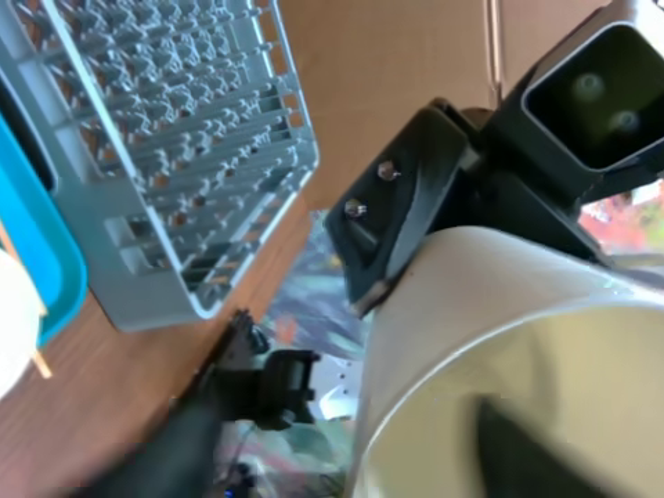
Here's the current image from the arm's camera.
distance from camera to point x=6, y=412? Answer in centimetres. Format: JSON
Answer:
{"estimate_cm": 36.6}
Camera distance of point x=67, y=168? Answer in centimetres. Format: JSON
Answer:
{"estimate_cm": 39.1}
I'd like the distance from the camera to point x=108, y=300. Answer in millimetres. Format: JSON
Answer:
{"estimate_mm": 460}
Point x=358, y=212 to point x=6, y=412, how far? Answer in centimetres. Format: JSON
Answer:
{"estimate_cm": 36.4}
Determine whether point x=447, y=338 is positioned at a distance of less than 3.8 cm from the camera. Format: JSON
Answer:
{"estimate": false}
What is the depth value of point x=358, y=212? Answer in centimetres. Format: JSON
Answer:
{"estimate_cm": 17.3}
